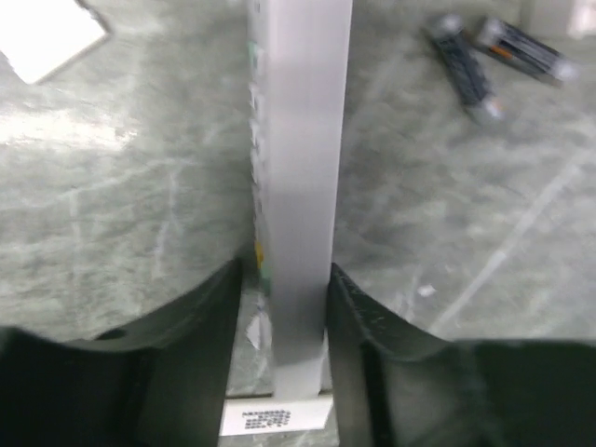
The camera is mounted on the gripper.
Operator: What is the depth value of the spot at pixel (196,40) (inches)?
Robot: 4.2 inches
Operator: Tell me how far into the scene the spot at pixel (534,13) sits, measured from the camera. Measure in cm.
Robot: 11.9 centimeters
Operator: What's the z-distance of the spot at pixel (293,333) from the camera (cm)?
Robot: 13.2 centimeters
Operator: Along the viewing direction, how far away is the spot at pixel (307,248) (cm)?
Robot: 11.2 centimeters
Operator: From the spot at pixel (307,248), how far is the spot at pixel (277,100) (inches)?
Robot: 1.8 inches
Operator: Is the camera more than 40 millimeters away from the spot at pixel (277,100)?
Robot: yes
